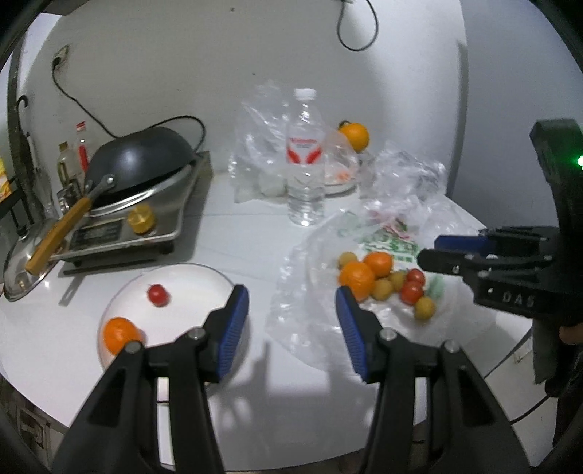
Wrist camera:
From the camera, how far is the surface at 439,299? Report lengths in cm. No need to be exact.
23 centimetres
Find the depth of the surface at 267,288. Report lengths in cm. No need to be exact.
27 centimetres
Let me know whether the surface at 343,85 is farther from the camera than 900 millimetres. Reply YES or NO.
NO
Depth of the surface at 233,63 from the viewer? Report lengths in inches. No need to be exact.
19 inches
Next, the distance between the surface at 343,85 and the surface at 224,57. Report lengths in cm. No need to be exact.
37 centimetres
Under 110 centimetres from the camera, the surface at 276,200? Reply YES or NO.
YES
